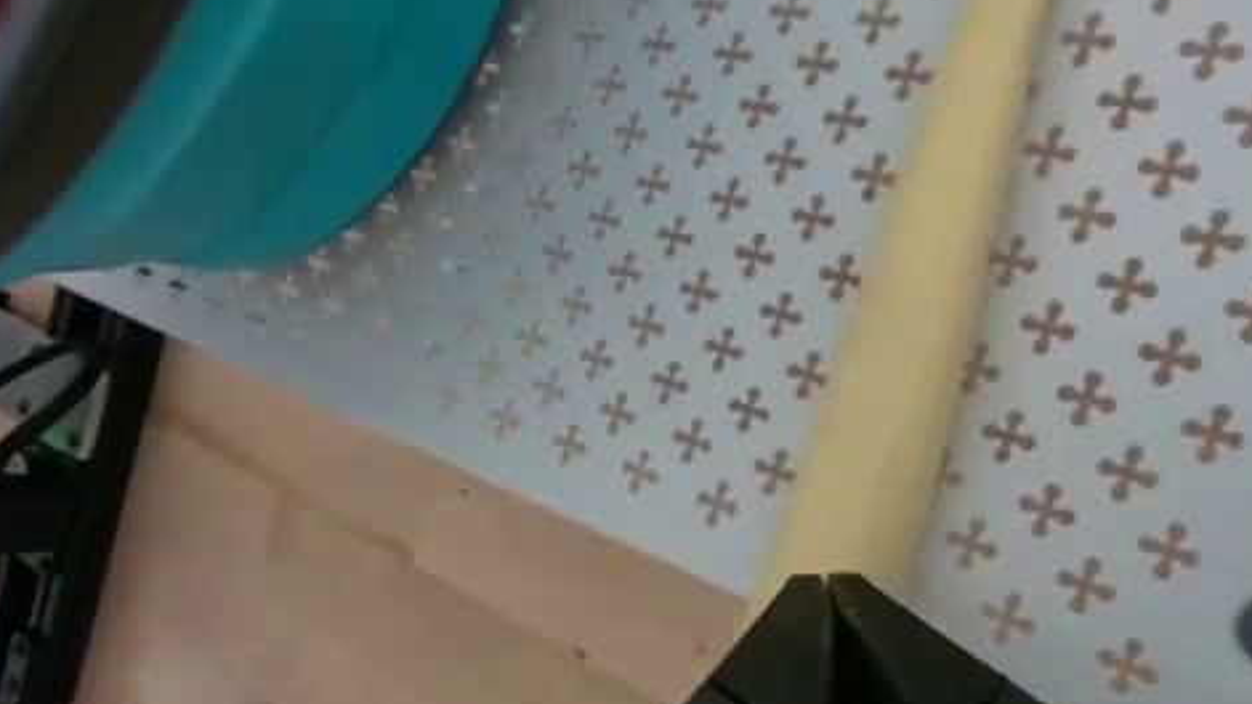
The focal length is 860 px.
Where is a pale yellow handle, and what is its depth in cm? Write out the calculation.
Location: (883, 421)
Opposite edges: (862, 290), (975, 330)
Size in pixels = √((975 - 862)² + (330 - 290)²) = 120 px
Real size ≈ 1.6 cm
Depth = focal length × real size / size in pixels = 860 × 1.6 / 120 = 11.5 cm
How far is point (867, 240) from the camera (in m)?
0.13
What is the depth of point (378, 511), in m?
0.37
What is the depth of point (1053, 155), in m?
0.12
